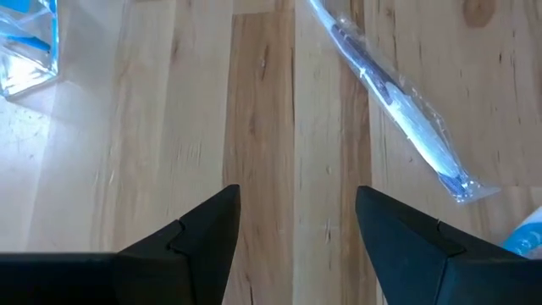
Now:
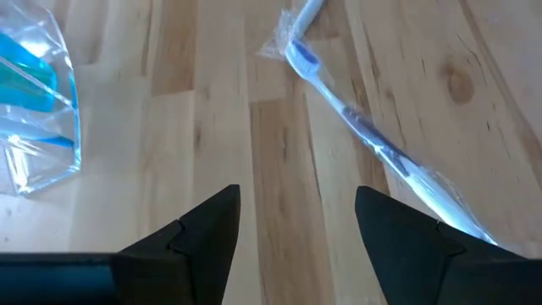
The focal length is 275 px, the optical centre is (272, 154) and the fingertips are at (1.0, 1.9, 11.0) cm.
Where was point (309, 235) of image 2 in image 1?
[277, 159]
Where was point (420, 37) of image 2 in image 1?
out of view
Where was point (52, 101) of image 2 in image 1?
[30, 1]
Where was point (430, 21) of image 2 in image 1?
out of view
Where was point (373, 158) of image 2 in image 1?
[358, 82]
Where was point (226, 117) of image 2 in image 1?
[207, 29]
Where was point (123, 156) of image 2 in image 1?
[99, 64]
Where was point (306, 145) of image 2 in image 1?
[287, 63]
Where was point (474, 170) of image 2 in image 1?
[469, 104]
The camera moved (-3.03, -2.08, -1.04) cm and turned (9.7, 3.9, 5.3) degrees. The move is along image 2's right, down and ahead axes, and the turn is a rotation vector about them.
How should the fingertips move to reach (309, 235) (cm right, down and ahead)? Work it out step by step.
In image 1: (277, 159)
Lens distortion: small
With the camera's turn undone = (277, 159) rotated by (-9.7, -3.9, -5.3) degrees = (261, 207)
Disparity in x = 261 - 309 = -48 px
Pixels from centre = 261 - 272 = -11 px
Depth = (focal length · move right - pixels from centre · move ahead) / disparity = (275 · (-3.03) - (-11) · (-1.04)) / (-48) = (-833.25 - 11.44) / (-48) = -844.69 / (-48) = 17.6 cm
Right of the camera = (x - centre x) · depth / focal length = (309 - 272) · 17.6 / 275 = 2.4 cm
Down from the camera = (y - centre y) · depth / focal length = (235 - 154) · 17.6 / 275 = 5.2 cm
From the fingertips = (right, down, depth) - fingertips = (2.4, 5.2, 17.6) - (1.0, 1.9, 11.0) = (1.4, 3.3, 6.6) cm
Between the fingers? no
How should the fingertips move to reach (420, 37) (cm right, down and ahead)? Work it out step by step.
In image 1: out of view, so can't triangulate
Depth by eye ≈ 21.3 cm
Right of the camera ≈ 11.6 cm
Down from the camera ≈ -9.2 cm
From the fingertips = (right, down, depth) - fingertips = (11.6, -9.2, 21.3) - (1.0, 1.9, 11.0) = (10.6, -11.1, 10.3) cm
Between the fingers? no
